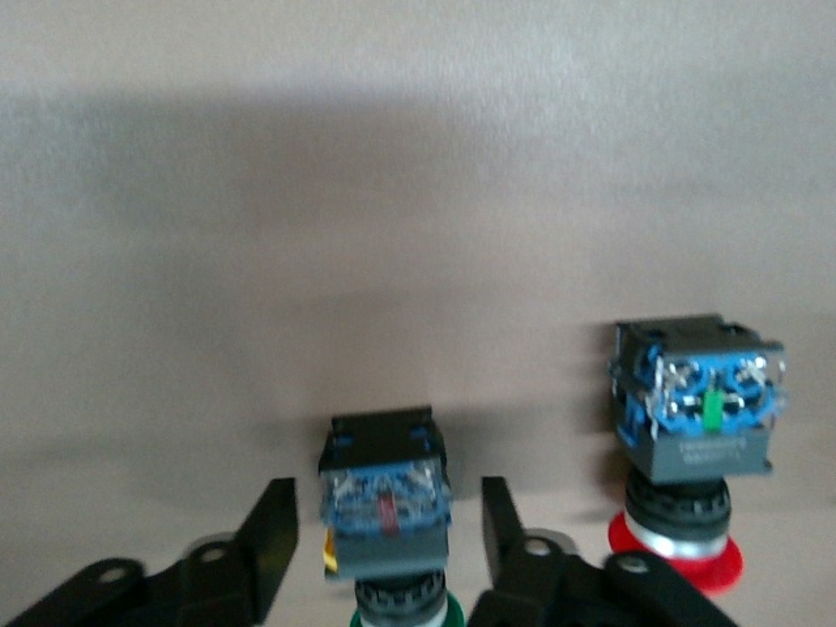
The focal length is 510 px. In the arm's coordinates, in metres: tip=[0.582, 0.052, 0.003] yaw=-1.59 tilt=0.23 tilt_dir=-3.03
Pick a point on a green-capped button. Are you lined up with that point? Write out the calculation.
Green-capped button: pixel (385, 504)
Going straight down, the gripper lands at: (387, 499)
Gap right in the picture ≈ 0.001 m
Gap up in the picture ≈ 0.021 m
Picture right, in the arm's axes = (cos(yaw), sin(yaw)) = (cos(-1.59), sin(-1.59)) = (-0.019, -1.000)
Picture up, in the arm's axes = (-sin(yaw), cos(yaw)) = (1.000, -0.019)
Move = gap right × picture right + gap up × picture up = 0.001 × (-0.019, -1.000) + 0.021 × (1.000, -0.019) = (0.021, -0.001) m
Target = tip + move = (0.582, 0.052) + (0.021, -0.001) = (0.603, 0.051) m
Length of the move = √(0.021² + (-0.001)²) = 0.021 m
Lined up (within 0.02 m)? 0.021 ≥ 0.02, so no
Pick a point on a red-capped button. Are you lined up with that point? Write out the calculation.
Red-capped button: pixel (692, 419)
Going straight down, the gripper lands at: (387, 499)
Gap right in the picture ≈ 0.080 m
Gap up in the picture ≈ 0.042 m
Picture right, in the arm's axes = (cos(yaw), sin(yaw)) = (cos(-1.59), sin(-1.59)) = (-0.019, -1.000)
Picture up, in the arm's axes = (-sin(yaw), cos(yaw)) = (1.000, -0.019)
Move = gap right × picture right + gap up × picture up = 0.080 × (-0.019, -1.000) + 0.042 × (1.000, -0.019) = (0.040, -0.081) m
Target = tip + move = (0.582, 0.052) + (0.040, -0.081) = (0.622, -0.029) m
Length of the move = √(0.040² + (-0.081)²) = 0.090 m
Lined up (within 0.02 m)? 0.090 ≥ 0.02, so no
